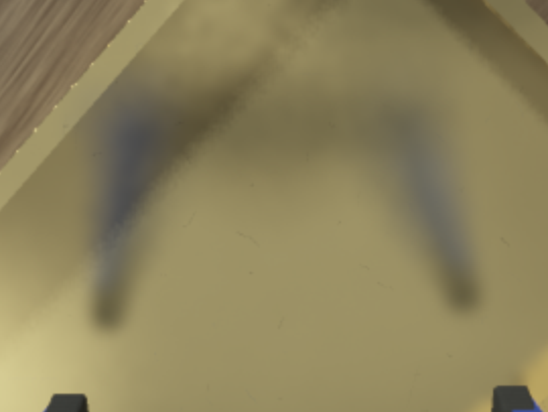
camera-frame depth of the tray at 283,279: 0.16m
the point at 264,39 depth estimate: 0.14m
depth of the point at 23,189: 0.15m
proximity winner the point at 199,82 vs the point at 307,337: The point at 199,82
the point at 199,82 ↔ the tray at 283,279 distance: 0.04m
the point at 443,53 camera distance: 0.14m
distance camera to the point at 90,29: 0.14m
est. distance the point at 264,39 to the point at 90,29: 0.03m
